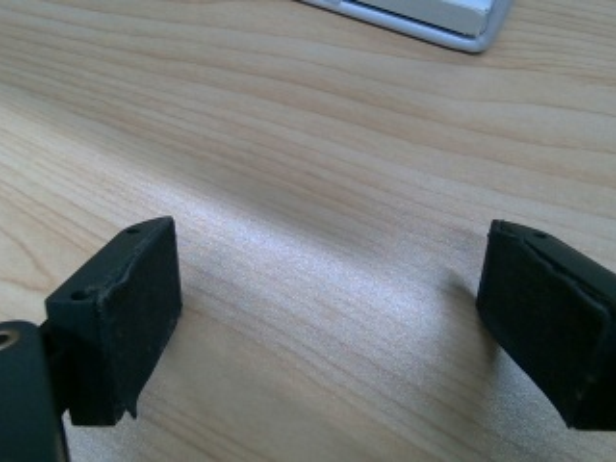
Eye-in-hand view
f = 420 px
- farther from viewpoint the point at (160, 291) vs the wooden table at (322, 124): The wooden table at (322, 124)
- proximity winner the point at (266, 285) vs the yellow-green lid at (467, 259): Not visible
- line length the point at (179, 178) to the point at (158, 70): 46mm
